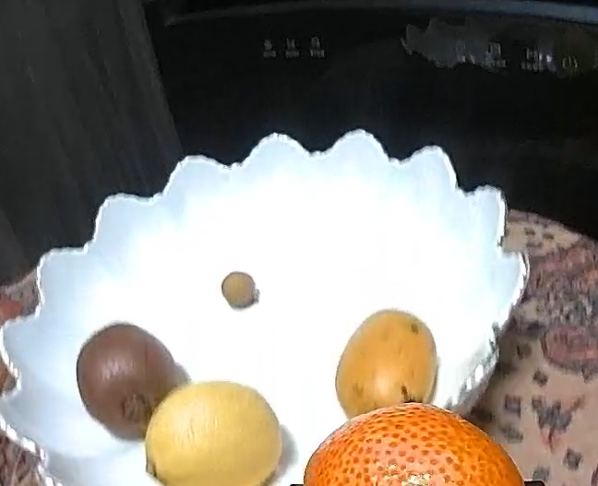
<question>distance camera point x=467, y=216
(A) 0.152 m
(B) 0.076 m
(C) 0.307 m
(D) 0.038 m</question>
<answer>(C)</answer>
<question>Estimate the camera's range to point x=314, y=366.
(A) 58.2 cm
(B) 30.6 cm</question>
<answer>(B)</answer>
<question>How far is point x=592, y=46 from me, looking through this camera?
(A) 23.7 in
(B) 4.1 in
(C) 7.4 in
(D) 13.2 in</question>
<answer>(D)</answer>
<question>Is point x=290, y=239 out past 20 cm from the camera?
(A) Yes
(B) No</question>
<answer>(A)</answer>
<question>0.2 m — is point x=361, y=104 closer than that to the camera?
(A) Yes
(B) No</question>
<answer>(B)</answer>
